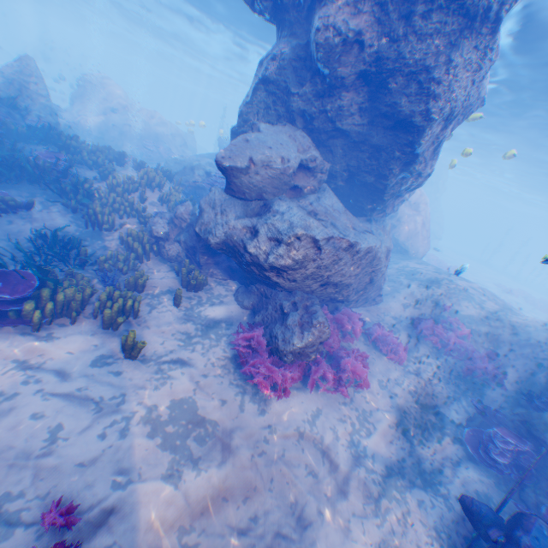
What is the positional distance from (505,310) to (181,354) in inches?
606

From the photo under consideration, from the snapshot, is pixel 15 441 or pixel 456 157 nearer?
pixel 15 441

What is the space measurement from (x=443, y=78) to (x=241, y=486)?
33.2 ft

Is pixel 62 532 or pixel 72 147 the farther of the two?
pixel 72 147

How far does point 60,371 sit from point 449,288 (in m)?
15.2

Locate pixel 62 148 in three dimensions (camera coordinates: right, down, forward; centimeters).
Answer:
(-860, -509, 1112)

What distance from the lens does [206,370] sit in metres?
6.14

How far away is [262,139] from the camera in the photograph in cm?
798

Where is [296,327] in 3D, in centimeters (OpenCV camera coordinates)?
(58, 136, 697)

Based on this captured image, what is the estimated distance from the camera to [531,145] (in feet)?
78.0

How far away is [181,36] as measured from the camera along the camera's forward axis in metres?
31.4

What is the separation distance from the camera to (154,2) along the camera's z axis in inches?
965

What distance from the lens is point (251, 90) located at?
9.23m

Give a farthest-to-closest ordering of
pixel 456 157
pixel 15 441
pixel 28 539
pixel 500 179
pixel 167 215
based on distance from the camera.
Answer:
pixel 500 179
pixel 456 157
pixel 167 215
pixel 15 441
pixel 28 539

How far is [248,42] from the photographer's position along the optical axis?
25.2 m

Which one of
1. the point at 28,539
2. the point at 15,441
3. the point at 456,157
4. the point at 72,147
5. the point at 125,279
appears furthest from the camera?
the point at 456,157

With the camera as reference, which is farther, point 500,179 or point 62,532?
point 500,179

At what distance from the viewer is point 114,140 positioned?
20766 millimetres

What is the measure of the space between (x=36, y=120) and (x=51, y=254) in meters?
9.75

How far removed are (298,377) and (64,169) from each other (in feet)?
34.0

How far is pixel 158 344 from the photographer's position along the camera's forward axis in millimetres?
6320

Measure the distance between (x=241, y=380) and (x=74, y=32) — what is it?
84.0 m

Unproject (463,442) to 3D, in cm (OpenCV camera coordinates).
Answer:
(524, 465, 757)
